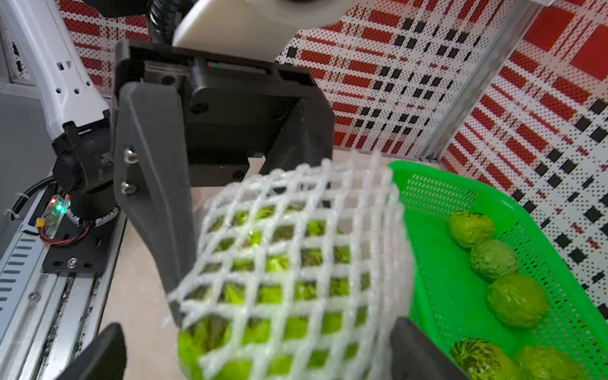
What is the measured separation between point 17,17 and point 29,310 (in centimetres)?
30.3

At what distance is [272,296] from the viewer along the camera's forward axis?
0.287 feet

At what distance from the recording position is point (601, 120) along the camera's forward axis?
0.639 m

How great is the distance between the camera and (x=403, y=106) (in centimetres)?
84.4

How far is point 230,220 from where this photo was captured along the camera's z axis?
10.1 centimetres

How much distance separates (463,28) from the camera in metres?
0.741

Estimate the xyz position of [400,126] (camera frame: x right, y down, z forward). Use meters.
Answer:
(0.244, -0.158, 0.887)

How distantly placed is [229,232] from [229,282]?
0.050 ft

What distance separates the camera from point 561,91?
0.693m

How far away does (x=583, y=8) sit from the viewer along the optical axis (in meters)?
0.656

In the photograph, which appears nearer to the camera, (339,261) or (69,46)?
(339,261)

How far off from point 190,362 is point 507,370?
17.83 inches

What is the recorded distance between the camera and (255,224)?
3.80 inches

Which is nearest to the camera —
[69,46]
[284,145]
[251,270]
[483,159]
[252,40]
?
[251,270]

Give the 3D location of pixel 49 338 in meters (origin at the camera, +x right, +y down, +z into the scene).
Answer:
(-0.279, 0.152, 0.327)

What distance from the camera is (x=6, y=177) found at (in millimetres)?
423

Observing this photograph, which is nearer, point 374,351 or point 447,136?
point 374,351

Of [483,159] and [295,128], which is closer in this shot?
[295,128]

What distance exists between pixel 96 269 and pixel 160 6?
1.197 feet

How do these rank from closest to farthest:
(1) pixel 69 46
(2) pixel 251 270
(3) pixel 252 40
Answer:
(2) pixel 251 270 < (3) pixel 252 40 < (1) pixel 69 46

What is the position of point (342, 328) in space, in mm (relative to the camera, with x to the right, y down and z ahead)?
(9, 33, 89)

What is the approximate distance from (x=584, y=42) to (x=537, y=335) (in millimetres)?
487

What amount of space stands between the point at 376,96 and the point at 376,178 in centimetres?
73.4
